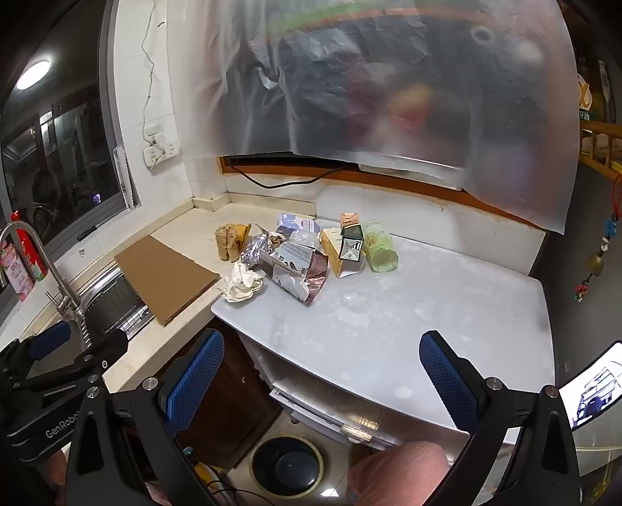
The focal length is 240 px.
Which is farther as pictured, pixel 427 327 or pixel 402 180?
pixel 402 180

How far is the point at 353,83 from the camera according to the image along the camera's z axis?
381 millimetres

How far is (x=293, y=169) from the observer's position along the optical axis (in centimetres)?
64.0

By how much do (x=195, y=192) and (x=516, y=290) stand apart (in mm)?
1128

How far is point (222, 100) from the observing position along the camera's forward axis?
54.6 cm

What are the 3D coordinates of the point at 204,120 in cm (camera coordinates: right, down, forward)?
(-37.7, -47.7, 61.8)

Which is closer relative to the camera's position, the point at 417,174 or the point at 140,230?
the point at 417,174

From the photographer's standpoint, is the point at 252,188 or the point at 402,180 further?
the point at 252,188

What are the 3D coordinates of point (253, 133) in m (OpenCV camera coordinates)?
(-0.178, -0.357, 0.564)

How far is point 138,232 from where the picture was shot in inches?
29.13

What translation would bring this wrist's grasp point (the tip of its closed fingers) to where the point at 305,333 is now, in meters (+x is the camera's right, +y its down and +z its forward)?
(-0.023, 0.075, 0.248)

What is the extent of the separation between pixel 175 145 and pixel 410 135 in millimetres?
866

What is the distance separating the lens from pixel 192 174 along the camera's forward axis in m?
0.832

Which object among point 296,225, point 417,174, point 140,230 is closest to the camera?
point 417,174

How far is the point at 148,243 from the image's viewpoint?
2.258ft

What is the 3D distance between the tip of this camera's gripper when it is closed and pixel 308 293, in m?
0.286

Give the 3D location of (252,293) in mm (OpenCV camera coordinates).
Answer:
(-126, 54, 438)

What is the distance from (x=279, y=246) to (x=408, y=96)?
0.402m

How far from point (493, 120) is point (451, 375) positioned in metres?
0.421

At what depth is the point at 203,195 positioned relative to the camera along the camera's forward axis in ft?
2.823

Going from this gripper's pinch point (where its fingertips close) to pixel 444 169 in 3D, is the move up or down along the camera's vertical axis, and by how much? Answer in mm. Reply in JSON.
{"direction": "up", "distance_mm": 217}

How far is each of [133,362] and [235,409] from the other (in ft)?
1.365

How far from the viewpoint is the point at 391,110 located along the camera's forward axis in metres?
0.378

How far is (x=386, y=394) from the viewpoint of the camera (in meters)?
0.280

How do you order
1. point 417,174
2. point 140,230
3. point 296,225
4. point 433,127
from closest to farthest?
point 433,127, point 417,174, point 296,225, point 140,230

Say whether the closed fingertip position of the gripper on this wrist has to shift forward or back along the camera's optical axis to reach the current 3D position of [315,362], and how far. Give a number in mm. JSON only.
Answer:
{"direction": "forward", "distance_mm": 204}

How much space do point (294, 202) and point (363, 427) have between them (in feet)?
2.131
